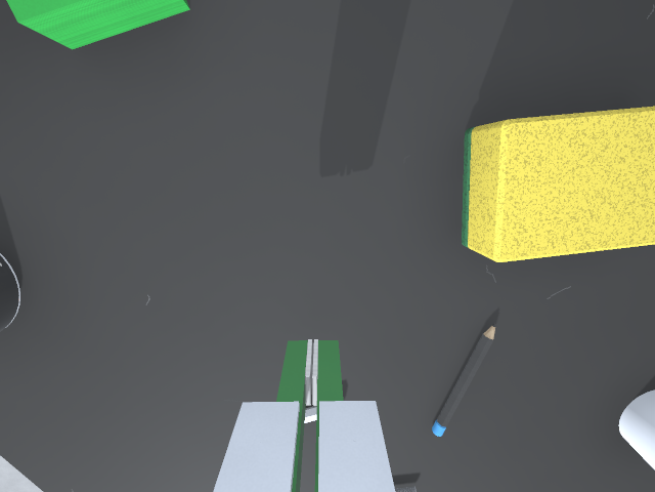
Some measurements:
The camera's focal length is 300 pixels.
> Please estimate how far the pencil @ (464, 380) lies from pixel (216, 125).
around 21.6 centimeters
> Looking at this photo, would you say pixel (522, 63) is nearer to the camera than the pencil @ (464, 380)? Yes or no?
yes
> Quick one: how much further out is pixel (512, 313) than pixel (216, 125)?
around 4.3 centimeters
> Camera distance of the sponge @ (560, 185)?
around 14.1 centimeters
